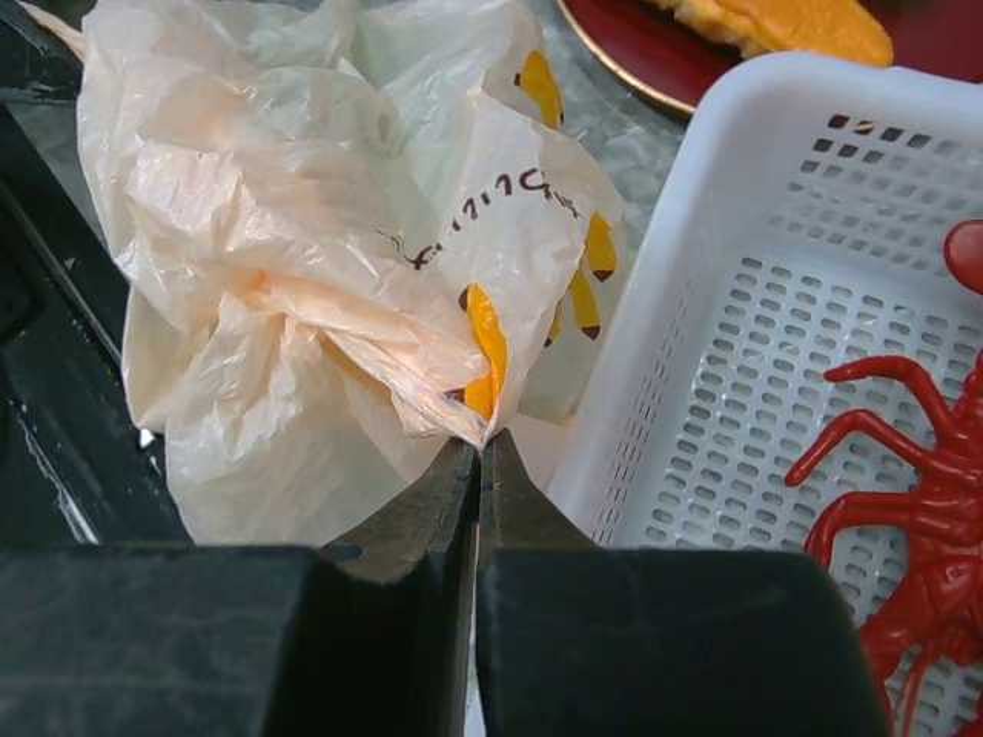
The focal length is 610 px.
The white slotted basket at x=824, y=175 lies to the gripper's right.
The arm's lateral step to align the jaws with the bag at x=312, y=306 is 4.3 cm to the left.
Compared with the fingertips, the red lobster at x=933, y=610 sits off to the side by 19.1 cm to the right.
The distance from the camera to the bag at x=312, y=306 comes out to 15.3 cm.
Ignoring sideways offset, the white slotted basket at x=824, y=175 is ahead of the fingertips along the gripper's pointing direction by 15.8 cm.
